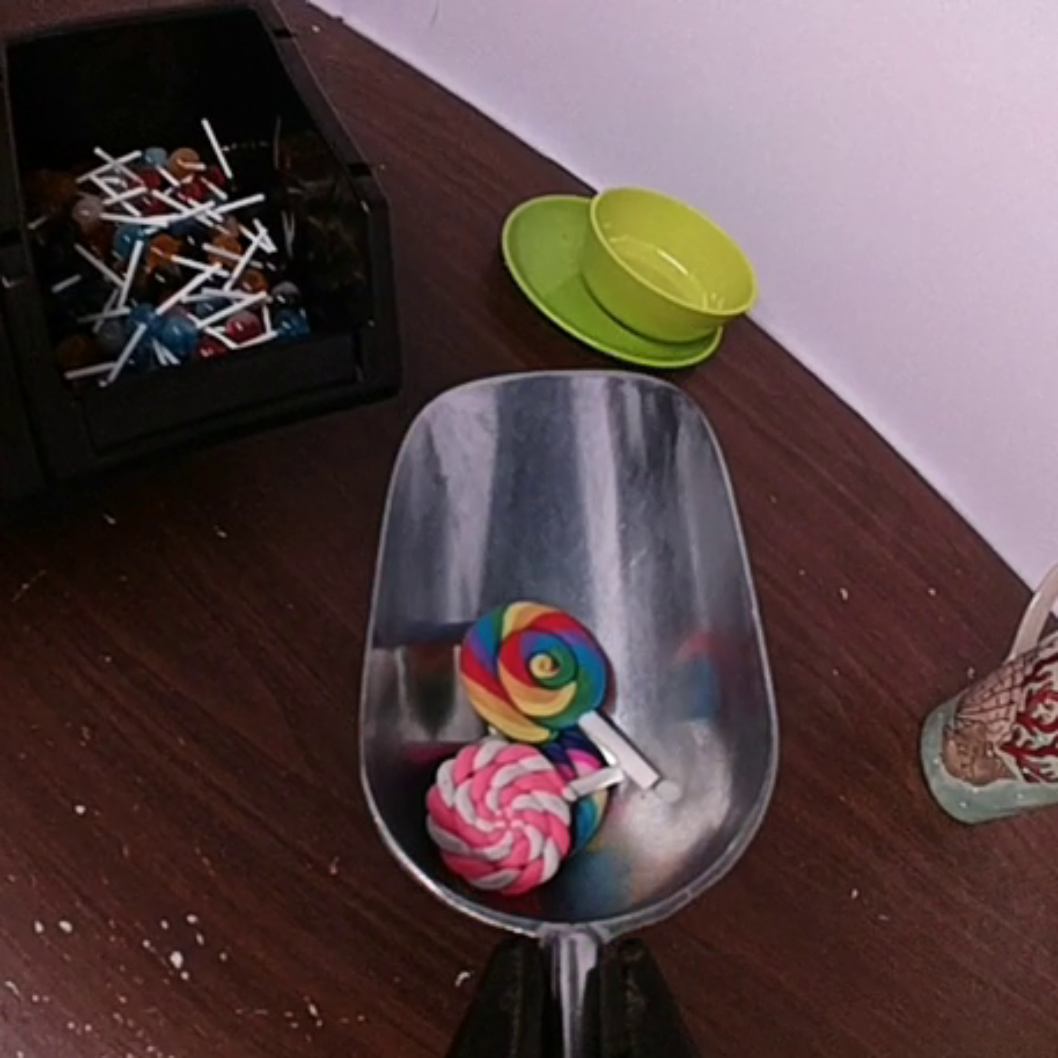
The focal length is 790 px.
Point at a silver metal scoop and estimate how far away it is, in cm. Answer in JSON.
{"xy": [572, 491], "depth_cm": 13.2}
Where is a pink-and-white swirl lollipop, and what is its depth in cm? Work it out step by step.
Location: (498, 820)
Edge pixels: (429, 817), (570, 817)
Apparent size = 570 - 429 = 141 px
Physical size: about 1.9 cm
Depth = focal length * physical size / apparent size = 790 * 1.9 / 141 = 10.6 cm
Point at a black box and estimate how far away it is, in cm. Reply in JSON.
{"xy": [128, 82], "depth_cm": 24.5}
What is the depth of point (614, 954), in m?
0.083
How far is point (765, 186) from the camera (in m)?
0.489
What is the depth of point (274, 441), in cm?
33.3
